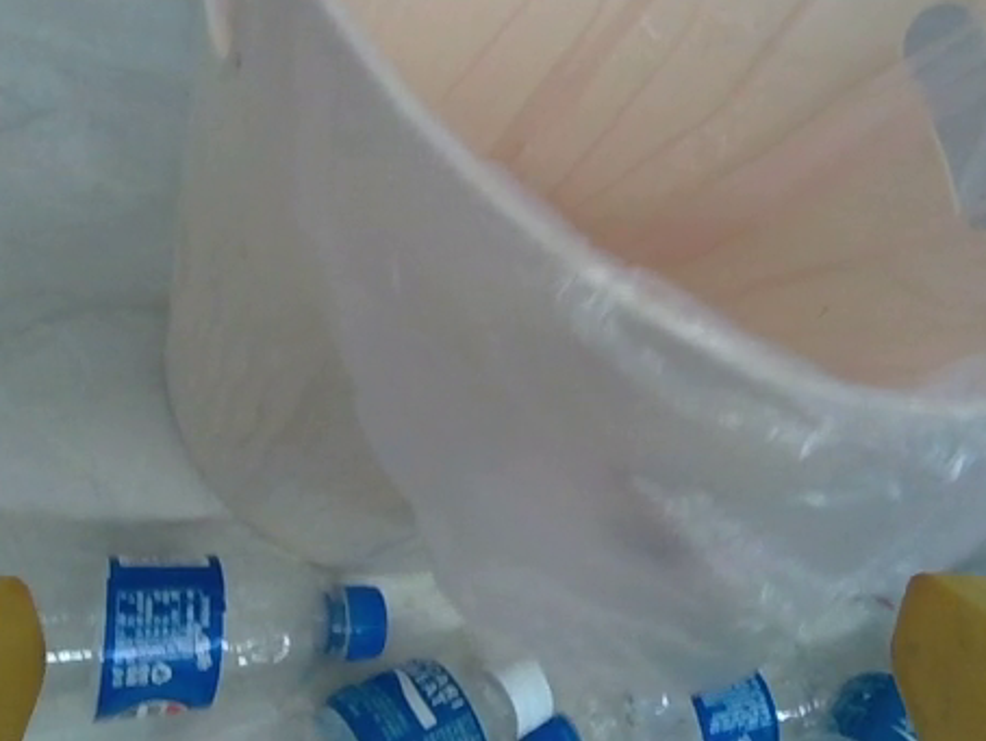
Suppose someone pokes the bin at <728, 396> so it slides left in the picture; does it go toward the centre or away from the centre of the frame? Toward the centre
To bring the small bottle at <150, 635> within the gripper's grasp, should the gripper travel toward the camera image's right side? No
